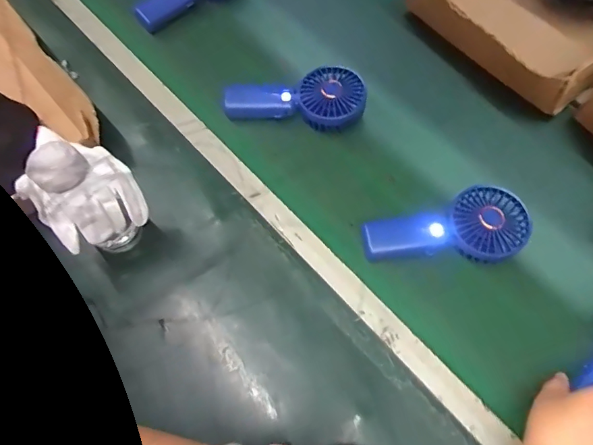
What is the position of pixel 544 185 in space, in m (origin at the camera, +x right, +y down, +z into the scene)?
(0.337, -0.050, 0.606)

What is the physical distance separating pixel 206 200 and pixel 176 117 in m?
0.129

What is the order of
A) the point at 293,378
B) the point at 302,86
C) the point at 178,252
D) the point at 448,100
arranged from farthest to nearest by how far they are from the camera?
the point at 448,100 → the point at 302,86 → the point at 178,252 → the point at 293,378

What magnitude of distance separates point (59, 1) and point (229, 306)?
20.11 inches

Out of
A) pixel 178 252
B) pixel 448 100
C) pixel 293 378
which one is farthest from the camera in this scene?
pixel 448 100

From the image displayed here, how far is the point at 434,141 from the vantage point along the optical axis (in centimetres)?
65.1

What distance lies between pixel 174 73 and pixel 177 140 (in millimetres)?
152

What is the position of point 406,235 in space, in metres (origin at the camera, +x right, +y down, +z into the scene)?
(0.124, 0.015, 0.506)

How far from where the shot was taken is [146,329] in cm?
48.2

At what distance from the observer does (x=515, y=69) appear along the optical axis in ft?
1.903

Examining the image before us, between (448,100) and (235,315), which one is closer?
(235,315)

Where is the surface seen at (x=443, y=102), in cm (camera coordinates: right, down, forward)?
(21.8, -17.8, 66.4)

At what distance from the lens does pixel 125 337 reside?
0.478 metres

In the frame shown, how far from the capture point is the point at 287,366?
0.465m

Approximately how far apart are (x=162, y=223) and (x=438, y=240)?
31.7 cm

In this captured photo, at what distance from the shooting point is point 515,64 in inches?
22.70

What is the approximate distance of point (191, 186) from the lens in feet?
1.778

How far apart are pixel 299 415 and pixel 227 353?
0.312 feet

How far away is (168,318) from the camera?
1.598 feet

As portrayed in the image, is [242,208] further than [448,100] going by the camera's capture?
No

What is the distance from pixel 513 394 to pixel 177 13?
2.128 feet

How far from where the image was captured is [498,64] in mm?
591
